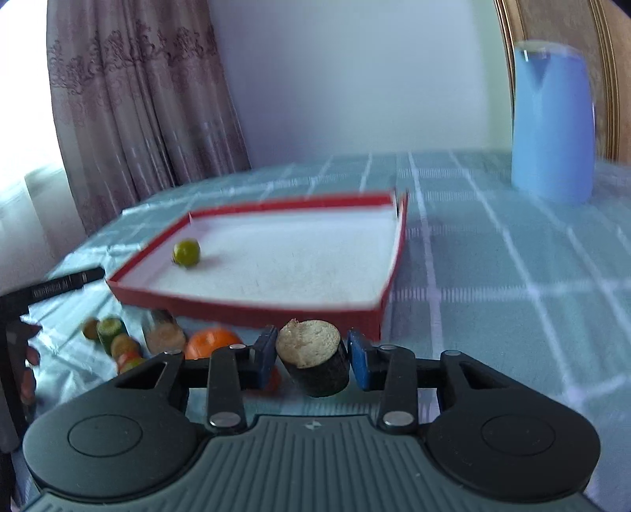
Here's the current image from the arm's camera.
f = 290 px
Which one's further back, the surface at (320, 230) or the surface at (376, 186)?
=> The surface at (376, 186)
Depth estimate for the surface at (322, 114), please.
=> Around 113.3 centimeters
If I'm looking through this camera, how far away is the surface at (456, 286)?
=> Around 22.8 centimeters
What's the depth to the surface at (102, 473)?
=> Around 3.2 centimeters
I want to know how far the surface at (340, 292) is from the camera.
=> Around 25.5 centimeters
Could you estimate how far the surface at (262, 188) is from the camera?
=> Around 57.5 centimeters
